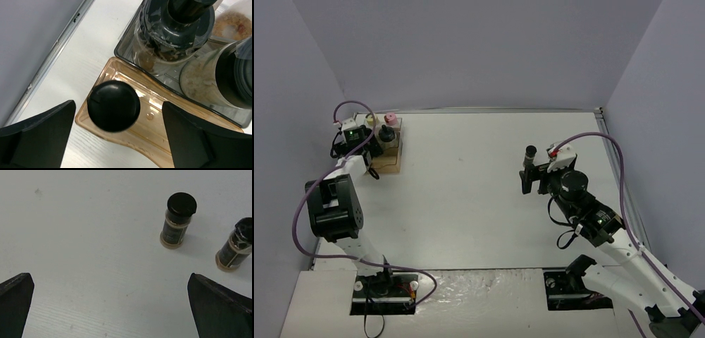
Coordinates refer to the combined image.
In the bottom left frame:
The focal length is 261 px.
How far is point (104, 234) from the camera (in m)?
0.46
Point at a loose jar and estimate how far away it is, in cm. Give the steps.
Position in the image: (178, 219)
Endpoints: (165, 217), (189, 223)
Apparent size = sqrt((189 - 165)**2 + (223 - 217)**2) = 25 px
True size ~ 3.5 cm
Distance = focal length * true size / apparent size = 261 * 3.5 / 25 = 36.5 cm
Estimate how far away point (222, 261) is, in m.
0.41
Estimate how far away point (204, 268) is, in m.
0.42
